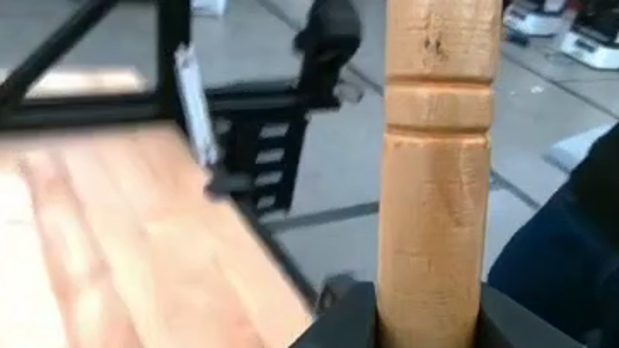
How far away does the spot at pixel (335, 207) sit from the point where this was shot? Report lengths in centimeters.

Around 224.7 centimeters.

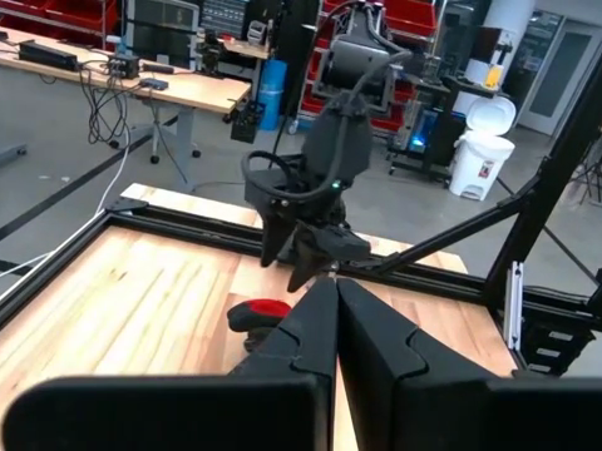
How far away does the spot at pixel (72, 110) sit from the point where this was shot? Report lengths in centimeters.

Around 373.2 centimeters.

